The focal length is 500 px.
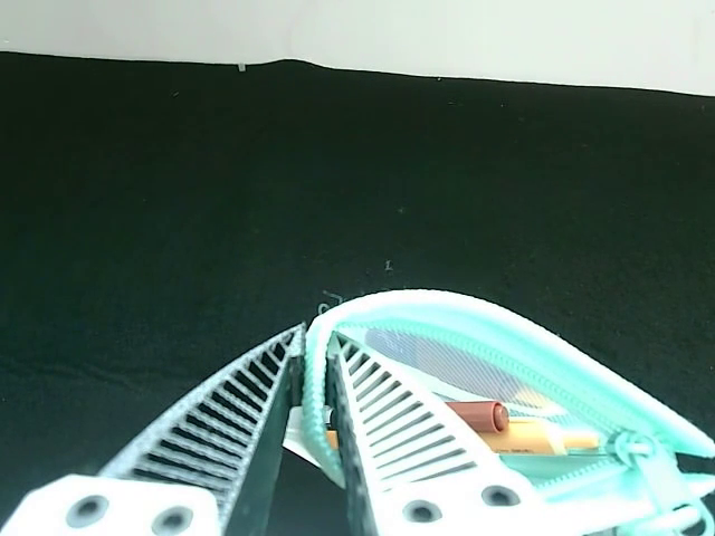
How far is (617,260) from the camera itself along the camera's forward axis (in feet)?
1.033

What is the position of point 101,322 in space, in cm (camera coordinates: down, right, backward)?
(3.0, -15.5, -30.8)

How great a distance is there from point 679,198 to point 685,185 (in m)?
0.011

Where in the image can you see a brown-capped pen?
(479, 415)

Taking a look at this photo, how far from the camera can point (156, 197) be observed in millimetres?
340

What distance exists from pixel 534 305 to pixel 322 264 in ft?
0.436

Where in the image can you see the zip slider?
(632, 449)

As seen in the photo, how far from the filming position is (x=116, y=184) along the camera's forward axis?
345 mm

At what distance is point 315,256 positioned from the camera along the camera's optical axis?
323mm

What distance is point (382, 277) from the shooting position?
1.039 ft

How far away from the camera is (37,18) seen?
0.402 metres

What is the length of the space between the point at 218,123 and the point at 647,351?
316 millimetres

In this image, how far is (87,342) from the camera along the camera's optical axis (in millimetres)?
304

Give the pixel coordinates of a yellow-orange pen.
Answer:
(542,438)

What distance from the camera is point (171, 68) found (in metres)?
0.383

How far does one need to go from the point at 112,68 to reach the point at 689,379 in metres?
0.446

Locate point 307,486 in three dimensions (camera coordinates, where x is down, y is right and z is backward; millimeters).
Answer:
(113, -26, -268)
